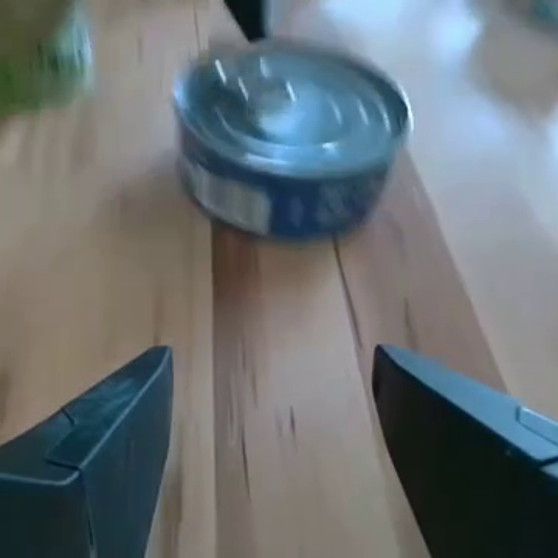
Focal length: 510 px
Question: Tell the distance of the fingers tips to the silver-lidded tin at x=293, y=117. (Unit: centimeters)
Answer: 10.2

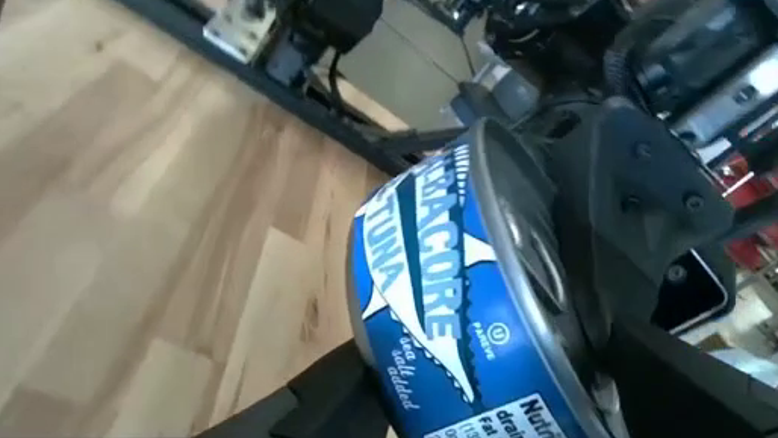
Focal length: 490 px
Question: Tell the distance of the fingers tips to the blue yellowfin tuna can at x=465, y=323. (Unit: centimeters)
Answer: 3.1

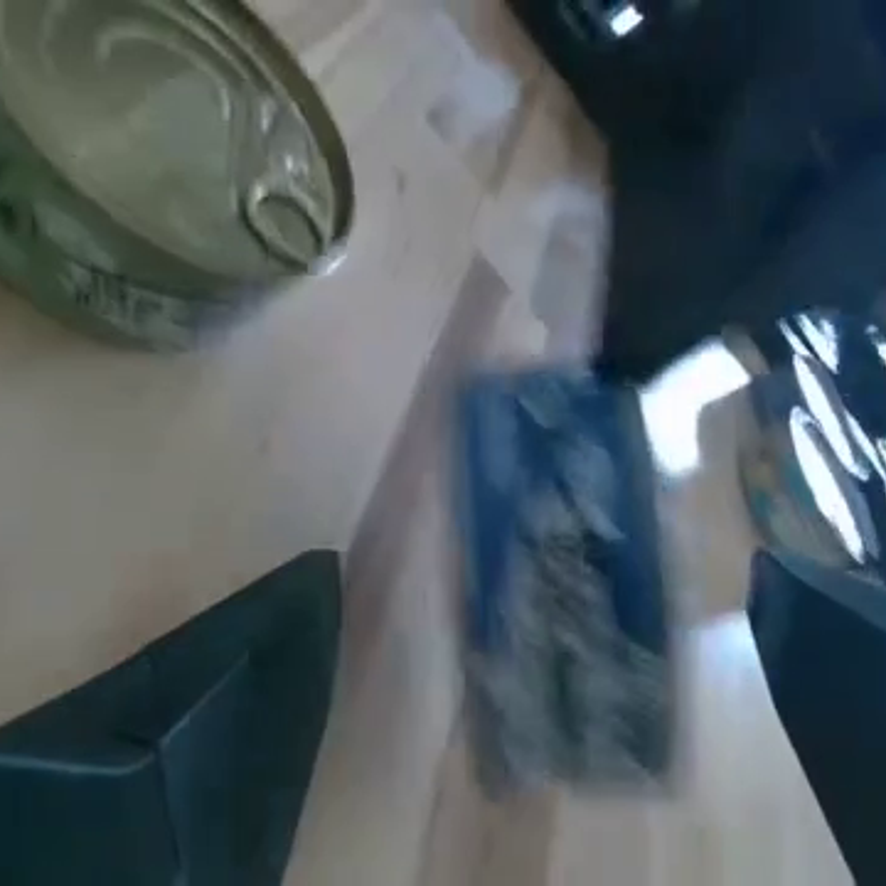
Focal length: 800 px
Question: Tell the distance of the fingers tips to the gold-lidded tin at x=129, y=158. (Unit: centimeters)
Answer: 10.8

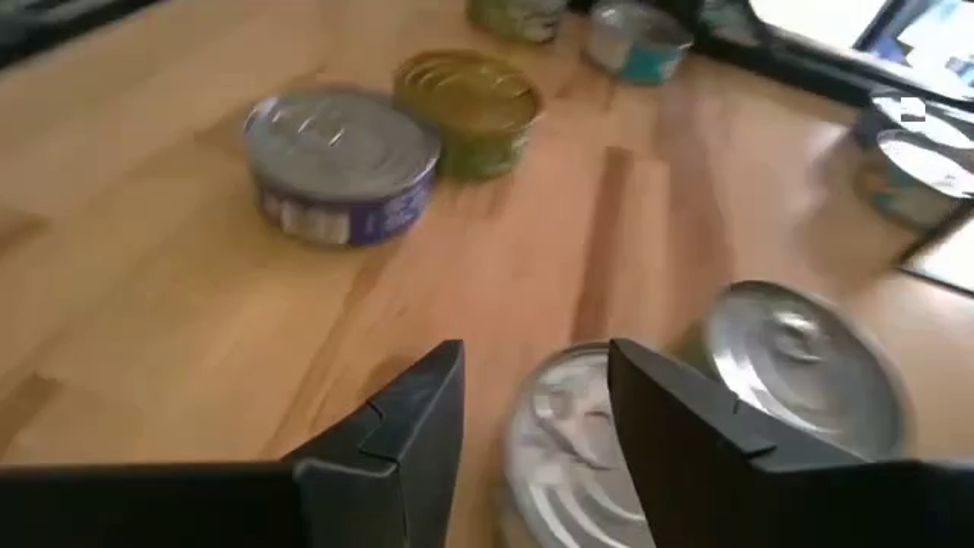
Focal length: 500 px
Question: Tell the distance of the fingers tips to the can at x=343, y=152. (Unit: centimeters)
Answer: 15.8

